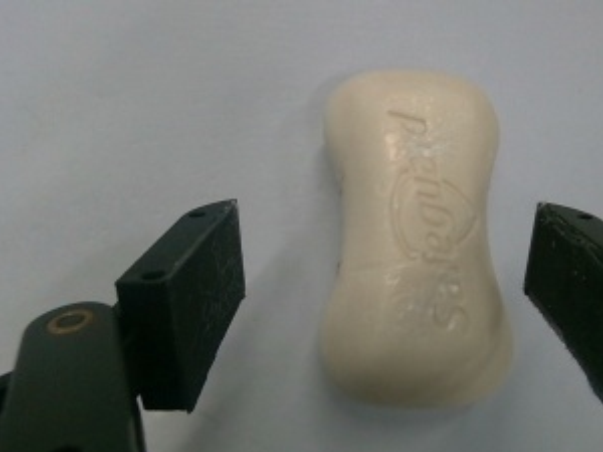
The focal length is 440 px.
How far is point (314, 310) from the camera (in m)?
0.132
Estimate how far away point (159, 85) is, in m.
0.141
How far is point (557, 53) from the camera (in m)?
0.162
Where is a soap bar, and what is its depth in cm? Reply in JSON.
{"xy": [413, 236], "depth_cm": 10.7}
